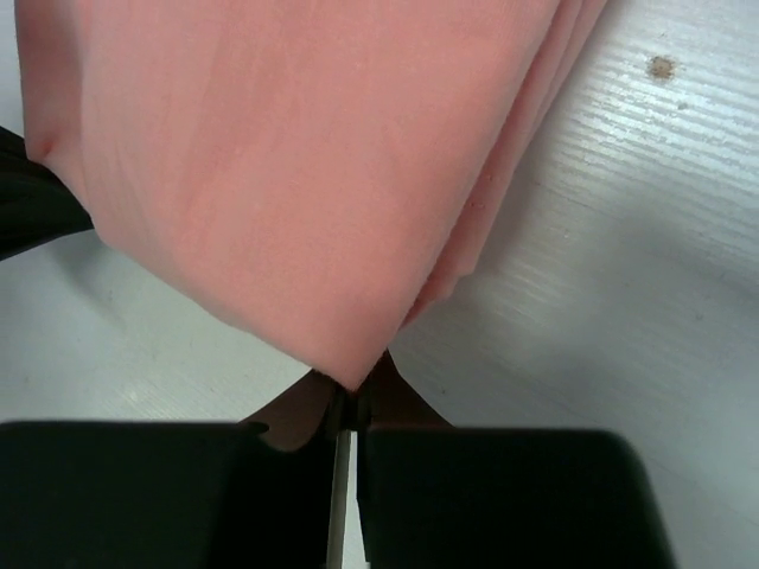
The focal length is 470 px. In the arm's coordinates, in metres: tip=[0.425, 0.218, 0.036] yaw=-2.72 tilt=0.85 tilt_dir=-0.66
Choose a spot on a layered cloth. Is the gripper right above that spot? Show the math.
Layered cloth: pixel (285, 166)
Where the gripper would land: (388, 330)
Error right in the picture ≈ -0.006 m
Error up in the picture ≈ 0.052 m
Picture right, in the arm's axes = (cos(yaw), sin(yaw)) = (cos(-2.72), sin(-2.72)) = (-0.912, -0.409)
Picture up, in the arm's axes = (-sin(yaw), cos(yaw)) = (0.409, -0.912)
Move = error right · picture right + error up · picture up = -0.006 · (-0.912, -0.409) + 0.052 · (0.409, -0.912) = (0.027, -0.045) m
Target = tip + move = (0.425, 0.218) + (0.027, -0.045) = (0.452, 0.173) m
Distance to move = √(0.027² + (-0.045)²) = 0.052 m
Lined up (within 0.02 m)? 0.052 ≥ 0.02, so no
